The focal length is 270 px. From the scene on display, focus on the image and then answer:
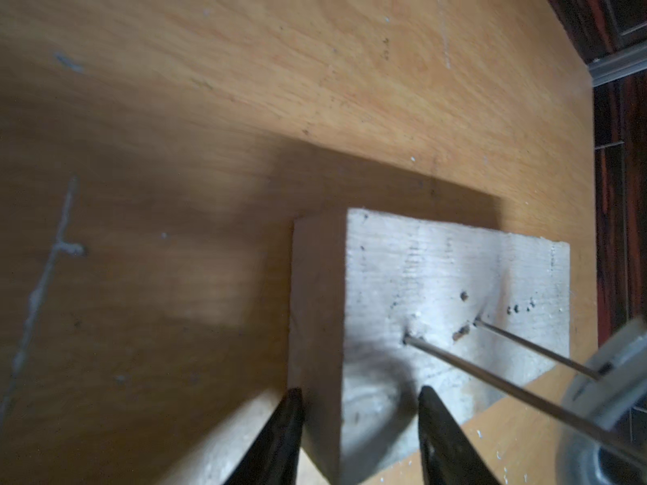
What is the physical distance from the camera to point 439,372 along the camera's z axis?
0.097 m

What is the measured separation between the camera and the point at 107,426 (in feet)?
0.265

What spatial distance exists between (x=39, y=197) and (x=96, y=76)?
0.033m

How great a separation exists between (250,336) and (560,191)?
1.319ft

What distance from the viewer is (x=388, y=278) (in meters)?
0.086

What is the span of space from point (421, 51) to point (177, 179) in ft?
0.510

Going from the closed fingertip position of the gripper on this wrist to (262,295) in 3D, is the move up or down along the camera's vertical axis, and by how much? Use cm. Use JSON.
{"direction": "up", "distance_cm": 3.3}

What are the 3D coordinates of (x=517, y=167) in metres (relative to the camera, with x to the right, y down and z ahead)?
(0.185, -0.067, 0.240)

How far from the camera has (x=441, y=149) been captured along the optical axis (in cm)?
17.0

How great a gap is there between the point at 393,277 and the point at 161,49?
98mm

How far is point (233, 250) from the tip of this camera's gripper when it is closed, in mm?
64

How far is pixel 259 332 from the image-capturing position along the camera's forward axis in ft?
0.340

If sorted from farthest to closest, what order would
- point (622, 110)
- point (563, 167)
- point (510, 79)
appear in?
point (622, 110) > point (563, 167) > point (510, 79)

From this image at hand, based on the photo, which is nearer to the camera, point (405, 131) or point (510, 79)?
point (405, 131)

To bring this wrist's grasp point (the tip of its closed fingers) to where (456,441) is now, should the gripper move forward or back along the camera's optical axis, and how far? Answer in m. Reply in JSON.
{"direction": "back", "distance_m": 0.032}

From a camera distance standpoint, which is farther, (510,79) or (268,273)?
(510,79)

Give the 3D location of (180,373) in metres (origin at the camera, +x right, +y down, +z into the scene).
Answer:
(-0.044, 0.038, 0.090)

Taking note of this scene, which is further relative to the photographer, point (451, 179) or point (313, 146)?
point (451, 179)

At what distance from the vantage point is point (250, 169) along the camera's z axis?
0.103 metres

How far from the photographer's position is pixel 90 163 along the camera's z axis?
81mm

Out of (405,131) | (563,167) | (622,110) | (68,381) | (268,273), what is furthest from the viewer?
(622,110)

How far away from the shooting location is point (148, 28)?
0.088 meters

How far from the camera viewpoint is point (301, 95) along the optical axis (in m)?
0.115

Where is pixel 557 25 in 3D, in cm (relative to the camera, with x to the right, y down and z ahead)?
(30.2, -26.3, 32.0)

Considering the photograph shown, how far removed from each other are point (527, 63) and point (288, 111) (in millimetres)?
294

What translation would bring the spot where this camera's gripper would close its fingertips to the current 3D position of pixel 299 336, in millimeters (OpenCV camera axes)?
(-20, -19, 7)

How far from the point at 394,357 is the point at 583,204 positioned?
0.485m
